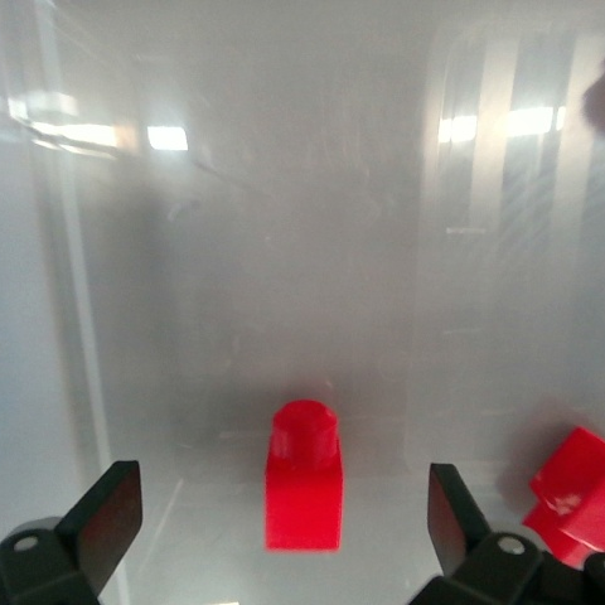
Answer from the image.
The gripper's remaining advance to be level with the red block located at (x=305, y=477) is 3 cm.
